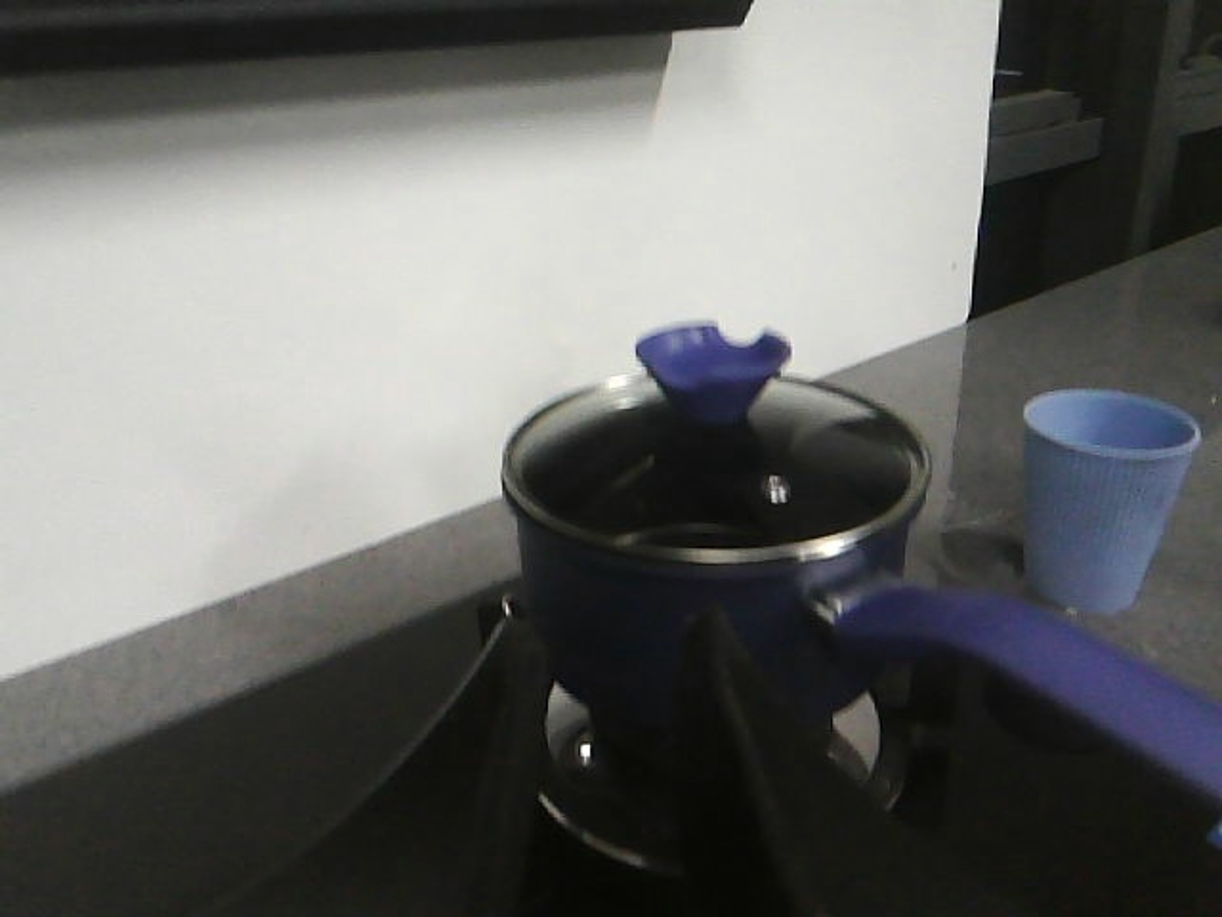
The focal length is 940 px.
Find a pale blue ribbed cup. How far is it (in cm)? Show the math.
Location: (1104, 453)
Edges: (1112, 392), (1112, 612)
Apparent span = 612 - 392 = 220 px
Real span ≈ 11.8 cm
Distance = focal length · real span / apparent span = 940 · 11.8 / 220 = 50.4 cm
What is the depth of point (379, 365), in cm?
54.4
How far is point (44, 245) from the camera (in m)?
0.423
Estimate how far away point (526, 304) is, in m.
0.591
